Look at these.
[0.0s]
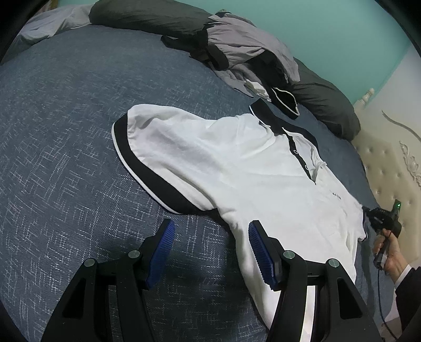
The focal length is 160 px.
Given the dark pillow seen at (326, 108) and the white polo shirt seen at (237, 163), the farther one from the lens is the dark pillow.
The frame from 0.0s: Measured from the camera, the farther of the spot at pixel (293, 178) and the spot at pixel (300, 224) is the spot at pixel (293, 178).
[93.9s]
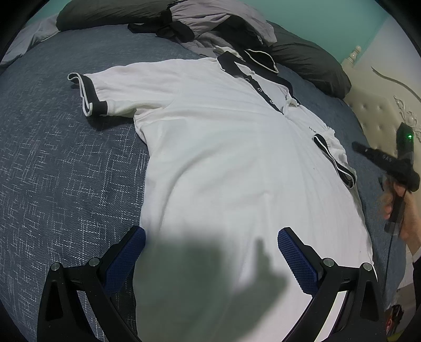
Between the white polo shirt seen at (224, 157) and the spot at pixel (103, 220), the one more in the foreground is the spot at pixel (103, 220).
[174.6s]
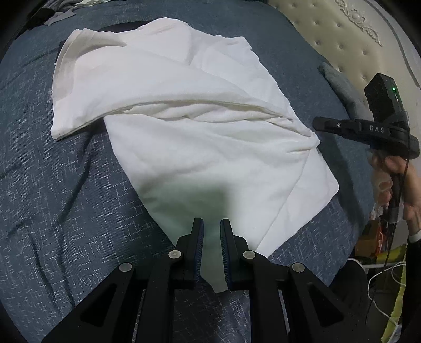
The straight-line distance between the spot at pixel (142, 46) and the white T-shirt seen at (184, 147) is 15.4 centimetres.
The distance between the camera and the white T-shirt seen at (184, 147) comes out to 13.6 centimetres.
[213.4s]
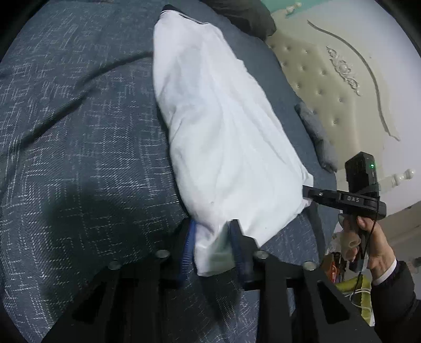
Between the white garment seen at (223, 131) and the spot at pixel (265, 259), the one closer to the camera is the spot at pixel (265, 259).
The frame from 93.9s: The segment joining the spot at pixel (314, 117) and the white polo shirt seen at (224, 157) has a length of 37.0 centimetres.
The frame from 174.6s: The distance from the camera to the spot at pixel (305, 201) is 18.2 centimetres.
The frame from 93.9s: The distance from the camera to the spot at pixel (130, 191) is 12.5 centimetres.
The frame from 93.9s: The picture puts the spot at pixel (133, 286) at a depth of 9.0 centimetres.
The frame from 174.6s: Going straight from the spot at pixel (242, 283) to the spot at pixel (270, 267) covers 1.6 centimetres.
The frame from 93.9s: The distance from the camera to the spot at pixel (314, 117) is 36.6 centimetres.
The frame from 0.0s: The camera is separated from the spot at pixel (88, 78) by 17.9 centimetres.
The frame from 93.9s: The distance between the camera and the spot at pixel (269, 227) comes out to 14.9 centimetres.
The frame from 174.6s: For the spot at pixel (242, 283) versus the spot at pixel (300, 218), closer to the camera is the spot at pixel (242, 283).
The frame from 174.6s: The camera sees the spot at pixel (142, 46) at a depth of 14.0 centimetres.
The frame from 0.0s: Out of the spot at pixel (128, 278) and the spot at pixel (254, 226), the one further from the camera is the spot at pixel (254, 226).
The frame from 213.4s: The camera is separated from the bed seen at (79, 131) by 8.0 centimetres.
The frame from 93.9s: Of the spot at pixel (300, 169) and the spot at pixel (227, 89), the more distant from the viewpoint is the spot at pixel (227, 89).
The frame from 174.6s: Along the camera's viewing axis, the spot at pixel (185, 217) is 13.3 centimetres out.
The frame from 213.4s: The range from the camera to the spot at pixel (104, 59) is 9.3 centimetres.
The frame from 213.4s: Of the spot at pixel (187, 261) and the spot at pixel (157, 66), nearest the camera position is the spot at pixel (187, 261).
